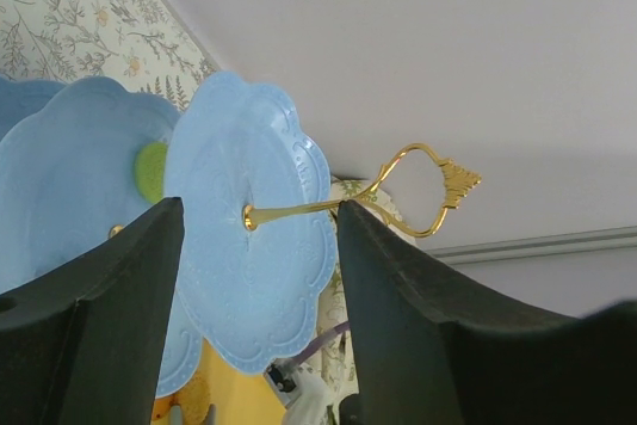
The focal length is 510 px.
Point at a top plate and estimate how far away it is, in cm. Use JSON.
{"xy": [246, 159], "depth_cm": 28.6}
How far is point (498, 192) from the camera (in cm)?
85.5
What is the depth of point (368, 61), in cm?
66.9
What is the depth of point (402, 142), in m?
0.789
